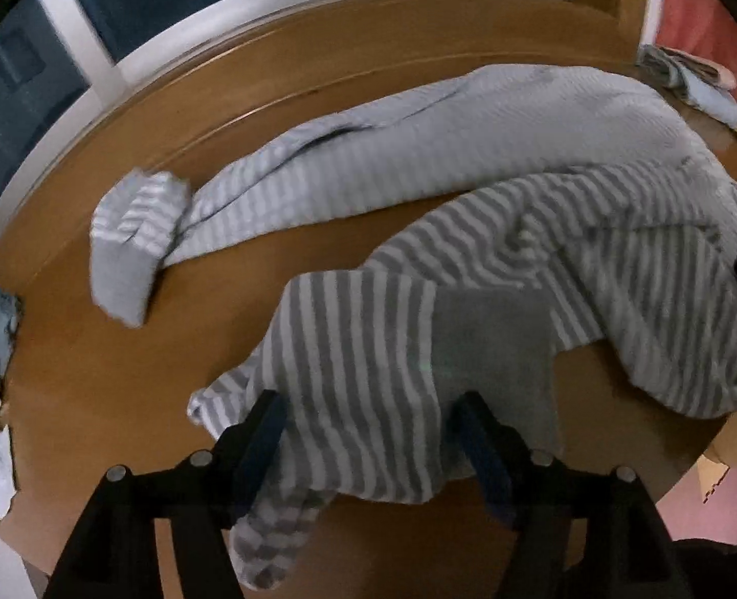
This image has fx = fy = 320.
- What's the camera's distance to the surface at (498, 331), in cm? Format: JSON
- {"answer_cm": 13}
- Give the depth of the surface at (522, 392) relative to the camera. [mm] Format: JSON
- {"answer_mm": 118}
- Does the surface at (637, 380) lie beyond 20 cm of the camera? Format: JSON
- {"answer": false}
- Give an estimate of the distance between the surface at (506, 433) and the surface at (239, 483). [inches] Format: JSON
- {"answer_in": 3}
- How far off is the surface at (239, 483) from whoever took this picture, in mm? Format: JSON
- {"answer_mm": 69}
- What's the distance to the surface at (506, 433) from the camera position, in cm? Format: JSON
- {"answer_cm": 8}
